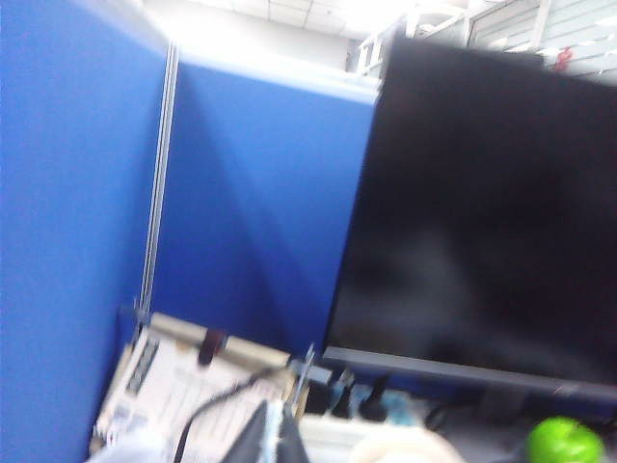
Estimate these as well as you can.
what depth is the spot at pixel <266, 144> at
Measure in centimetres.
57.6 cm.

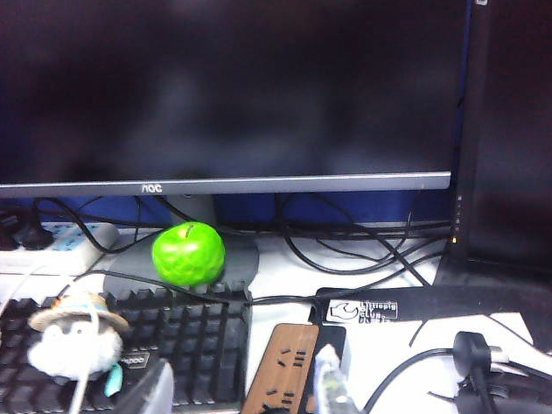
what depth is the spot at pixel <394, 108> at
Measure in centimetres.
37.3 cm.

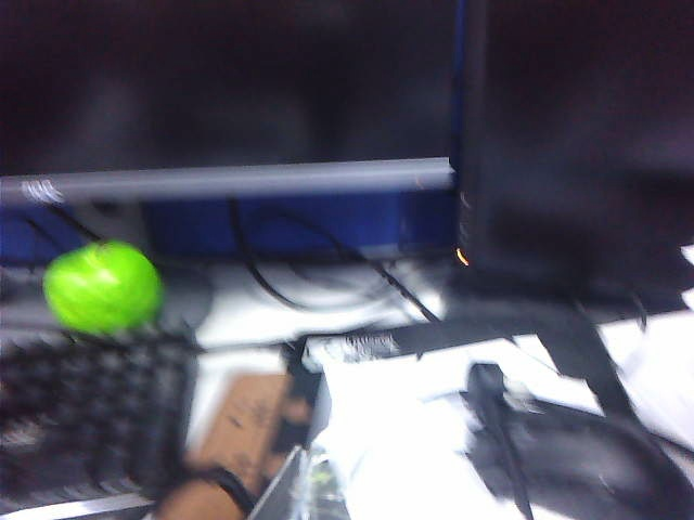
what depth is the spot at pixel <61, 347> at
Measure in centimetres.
35.5 cm.

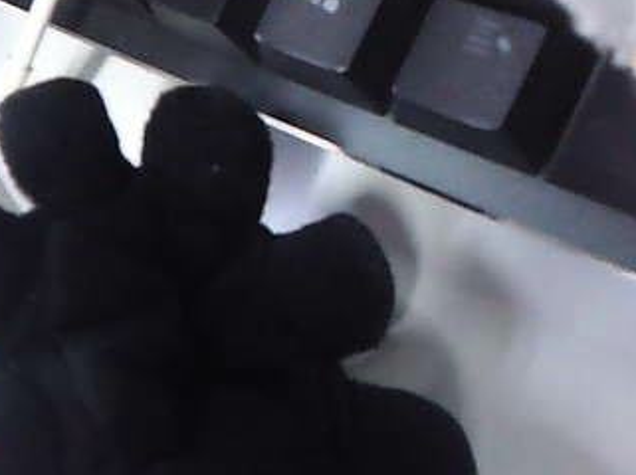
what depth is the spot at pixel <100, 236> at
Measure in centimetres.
11.5 cm.

